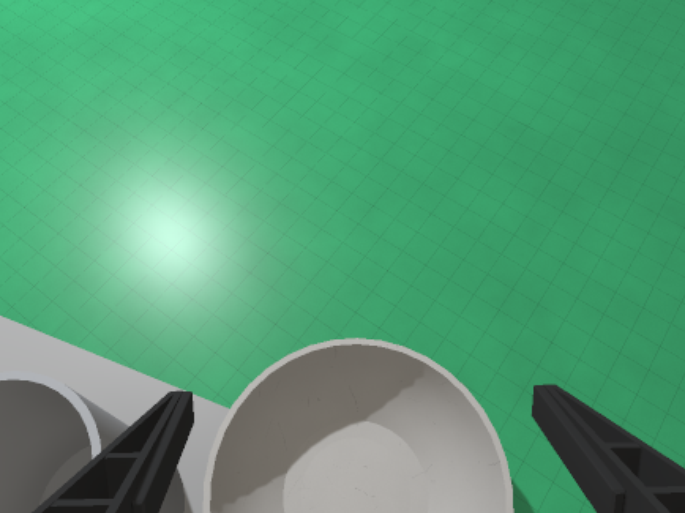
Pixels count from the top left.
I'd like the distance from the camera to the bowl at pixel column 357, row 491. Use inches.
Approximately 11.1in.
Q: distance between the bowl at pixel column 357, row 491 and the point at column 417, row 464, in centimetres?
They're about 3.2cm apart.
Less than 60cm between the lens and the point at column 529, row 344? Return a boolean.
true
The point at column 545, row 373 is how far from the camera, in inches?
That's 12.4in.
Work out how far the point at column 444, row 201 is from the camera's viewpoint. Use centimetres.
Somewhere near 36.7cm.
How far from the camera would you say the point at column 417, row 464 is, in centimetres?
Looks like 28.8cm.
